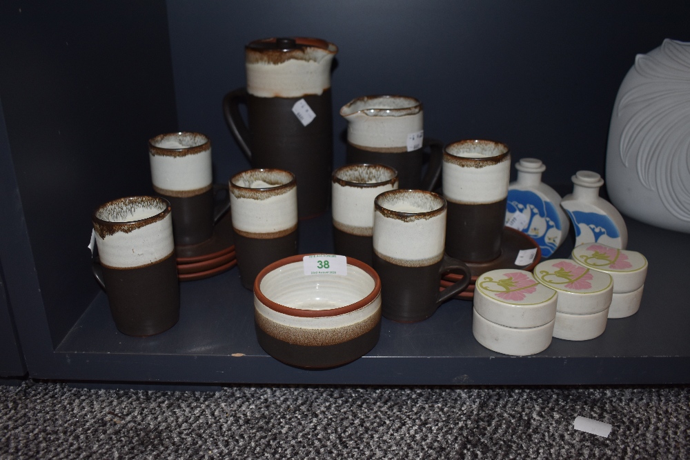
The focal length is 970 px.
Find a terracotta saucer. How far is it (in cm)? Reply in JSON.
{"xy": [205, 264], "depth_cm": 105.9}
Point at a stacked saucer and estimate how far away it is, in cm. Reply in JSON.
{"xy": [506, 260], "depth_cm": 105.3}
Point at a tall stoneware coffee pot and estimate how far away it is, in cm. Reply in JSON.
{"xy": [288, 114], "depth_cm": 114.4}
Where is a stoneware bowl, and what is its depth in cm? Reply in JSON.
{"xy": [317, 312], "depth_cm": 89.9}
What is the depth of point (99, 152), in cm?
104.2
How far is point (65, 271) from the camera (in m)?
0.975
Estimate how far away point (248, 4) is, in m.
1.229
